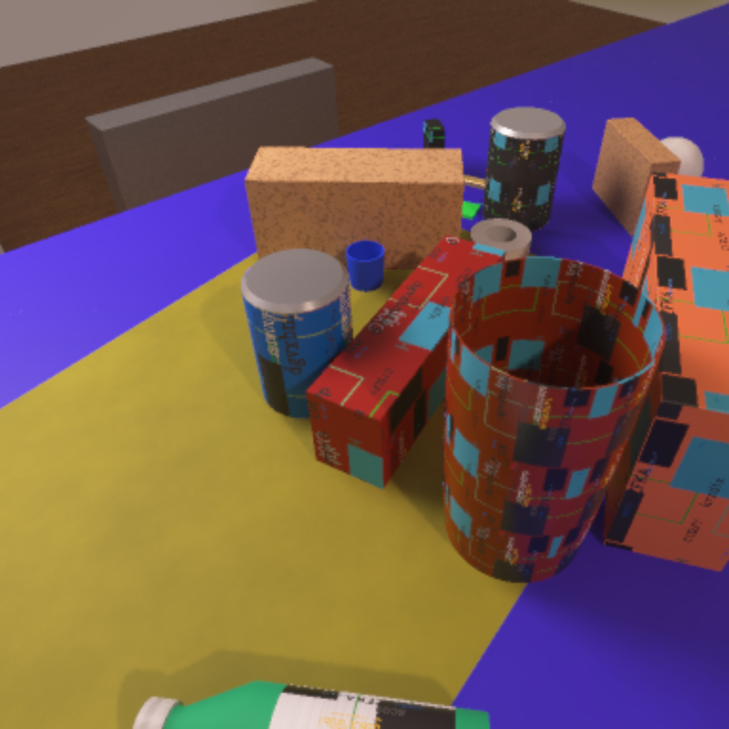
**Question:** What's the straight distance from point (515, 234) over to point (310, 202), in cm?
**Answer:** 21

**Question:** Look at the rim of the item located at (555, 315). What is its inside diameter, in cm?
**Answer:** 10

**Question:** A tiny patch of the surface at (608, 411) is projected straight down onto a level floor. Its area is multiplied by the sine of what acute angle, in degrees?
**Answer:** 0

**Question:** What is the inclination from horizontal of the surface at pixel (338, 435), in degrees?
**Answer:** 90

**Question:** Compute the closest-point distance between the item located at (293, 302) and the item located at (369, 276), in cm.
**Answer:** 10

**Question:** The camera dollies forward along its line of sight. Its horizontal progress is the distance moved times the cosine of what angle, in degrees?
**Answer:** 43

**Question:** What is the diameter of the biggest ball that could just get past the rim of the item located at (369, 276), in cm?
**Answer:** 3

